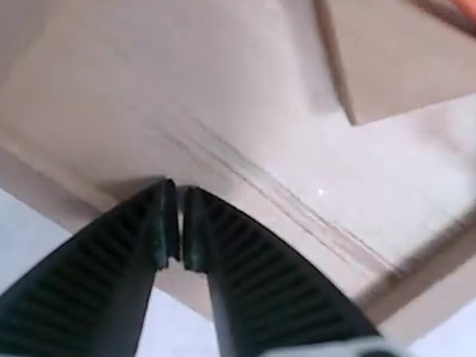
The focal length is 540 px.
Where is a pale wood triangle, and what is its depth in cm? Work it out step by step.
Location: (399, 59)
Opposite edges: (366, 122), (425, 12)
Apparent size = √((425 − 366)² + (122 − 12)²) = 125 px
True size ≈ 2.5 cm
Depth = focal length × true size ÷ apparent size = 540 × 2.5 ÷ 125 = 10.8 cm
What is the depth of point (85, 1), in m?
0.11
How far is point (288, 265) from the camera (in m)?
0.10
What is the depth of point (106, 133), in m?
0.12
